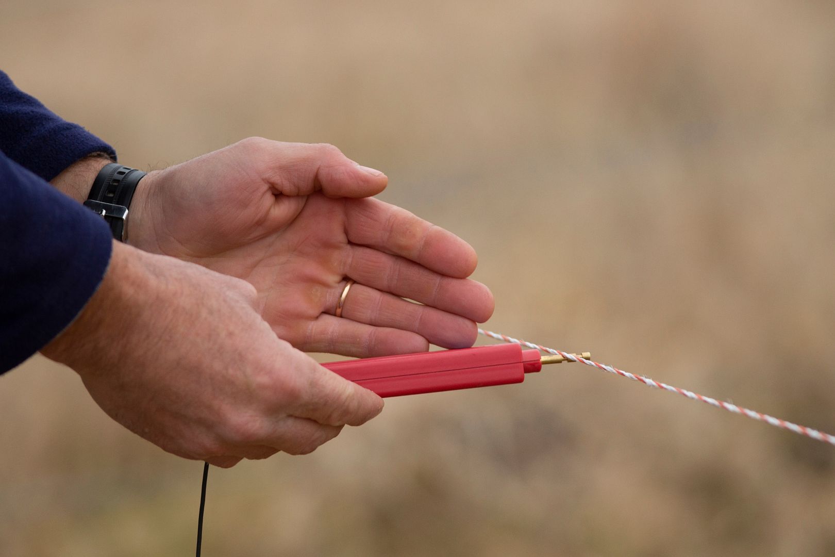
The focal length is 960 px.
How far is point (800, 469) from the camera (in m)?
0.61
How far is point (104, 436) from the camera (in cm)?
68.0
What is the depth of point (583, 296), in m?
0.68
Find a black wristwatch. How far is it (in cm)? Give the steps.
Position in the image: (114, 196)
Opposite edges: (113, 236), (118, 163)
Span in pixels = sqrt((118 - 113)^2 + (236 - 163)^2) = 73 px
Physical span: about 4.0 cm
Distance = focal length * physical span / span in pixels = 960 * 4.0 / 73 = 52.6 cm
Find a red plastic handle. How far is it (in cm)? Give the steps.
Position in the image: (441, 369)
Opposite edges: (322, 364), (541, 364)
Span in pixels = 541 - 322 = 219 px
Physical span: about 10.3 cm
Distance = focal length * physical span / span in pixels = 960 * 10.3 / 219 = 45.2 cm
